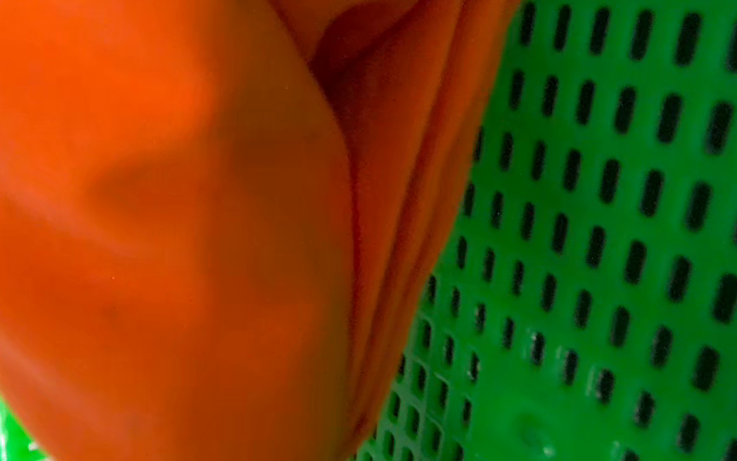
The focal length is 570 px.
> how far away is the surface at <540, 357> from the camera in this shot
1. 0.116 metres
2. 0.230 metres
1.
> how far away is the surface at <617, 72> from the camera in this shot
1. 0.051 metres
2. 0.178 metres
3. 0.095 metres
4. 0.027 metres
3.
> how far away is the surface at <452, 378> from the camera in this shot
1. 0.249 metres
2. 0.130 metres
2.
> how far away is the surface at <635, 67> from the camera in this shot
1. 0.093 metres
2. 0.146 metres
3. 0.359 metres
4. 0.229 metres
1.
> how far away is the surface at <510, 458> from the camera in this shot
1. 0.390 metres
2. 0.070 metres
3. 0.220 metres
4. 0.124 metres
4.
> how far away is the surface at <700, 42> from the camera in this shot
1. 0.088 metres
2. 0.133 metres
1.
